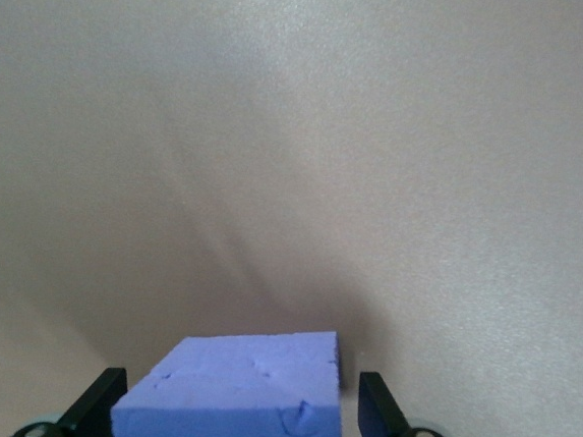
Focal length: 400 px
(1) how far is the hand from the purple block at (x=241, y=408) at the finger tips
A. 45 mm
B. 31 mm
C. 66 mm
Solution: C.
